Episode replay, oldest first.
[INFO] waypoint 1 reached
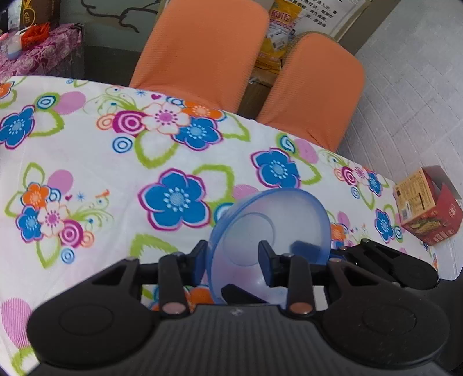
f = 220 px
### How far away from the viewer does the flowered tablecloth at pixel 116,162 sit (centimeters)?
23.2 cm

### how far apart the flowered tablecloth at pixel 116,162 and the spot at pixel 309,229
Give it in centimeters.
22.1 cm

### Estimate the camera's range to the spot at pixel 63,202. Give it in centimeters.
18.3 cm

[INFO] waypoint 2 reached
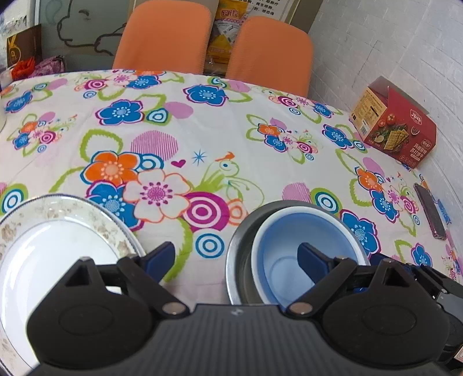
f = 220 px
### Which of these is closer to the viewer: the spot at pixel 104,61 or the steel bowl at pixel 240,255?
the steel bowl at pixel 240,255

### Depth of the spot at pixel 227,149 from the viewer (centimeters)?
29.4 cm

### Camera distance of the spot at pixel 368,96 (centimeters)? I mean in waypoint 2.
43.5 cm

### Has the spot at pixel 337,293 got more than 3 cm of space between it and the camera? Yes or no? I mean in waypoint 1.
yes

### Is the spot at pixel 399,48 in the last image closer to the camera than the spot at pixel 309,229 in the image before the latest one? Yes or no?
no

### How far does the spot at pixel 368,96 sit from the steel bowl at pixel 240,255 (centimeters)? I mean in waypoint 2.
52.5 cm

